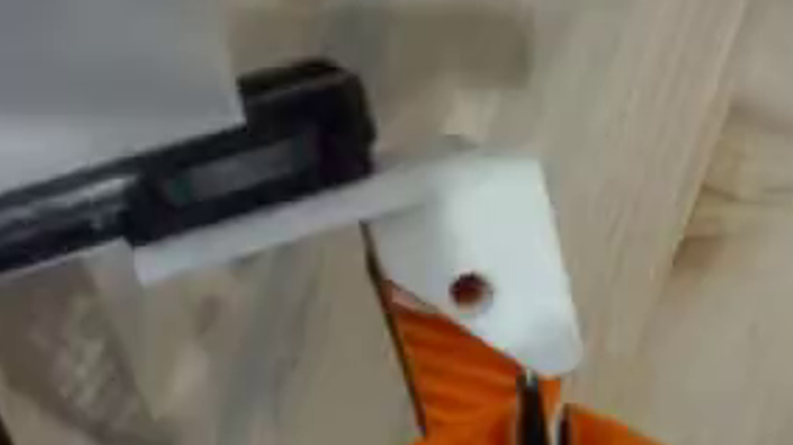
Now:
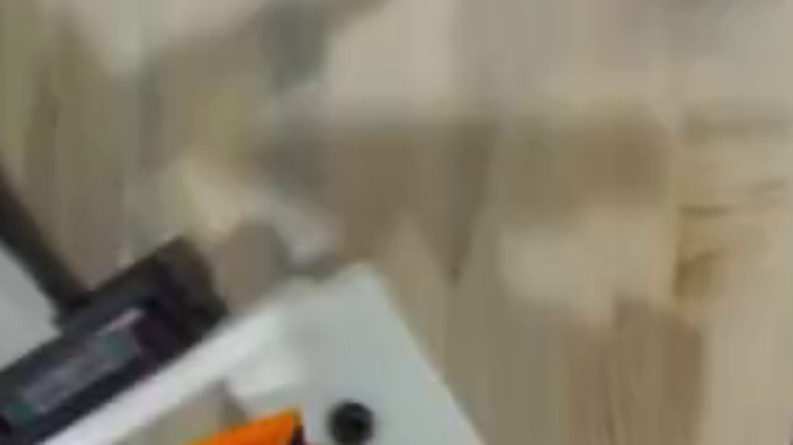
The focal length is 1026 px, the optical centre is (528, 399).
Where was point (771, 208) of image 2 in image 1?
[780, 210]
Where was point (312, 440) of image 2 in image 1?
[419, 308]
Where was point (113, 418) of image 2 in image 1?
[261, 227]
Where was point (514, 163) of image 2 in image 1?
[566, 93]
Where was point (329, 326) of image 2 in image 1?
[478, 201]
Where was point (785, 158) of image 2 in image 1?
out of view
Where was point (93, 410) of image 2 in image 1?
[242, 216]
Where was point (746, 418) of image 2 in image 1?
[696, 398]
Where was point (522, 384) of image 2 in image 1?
hidden
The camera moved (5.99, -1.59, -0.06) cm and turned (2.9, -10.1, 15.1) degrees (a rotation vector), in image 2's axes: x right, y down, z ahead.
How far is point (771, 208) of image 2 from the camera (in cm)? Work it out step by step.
In image 1: (780, 210)
Lens distortion: small
Without the rotation = (780, 210) rotated by (-2.9, 10.1, -15.1) degrees = (921, 168)
Disparity in x = 921 − 771 = 150 px
Pixels from centre = 921 − 528 = 393 px
Depth = (focal length × move right − pixels from centre × move ahead) ÷ disparity = (1026 × 5.99 − 393 × (-0.06)) ÷ 150 = (6145.74 − (-23.58)) ÷ 150 = 6169.32 ÷ 150 = 41.1 cm
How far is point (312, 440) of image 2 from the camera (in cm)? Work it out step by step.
In image 1: (419, 308)
Lens distortion: small
Without the rotation = (419, 308) rotated by (-2.9, 10.1, -15.1) degrees = (585, 368)
Disparity in x = 585 − 312 = 273 px
Pixels from centre = 585 − 528 = 57 px
Depth = (focal length × move right − pixels from centre × move ahead) ÷ disparity = (1026 × 5.99 − 57 × (-0.06)) ÷ 273 = (6145.74 − (-3.42)) ÷ 273 = 6149.16 ÷ 273 = 22.5 cm
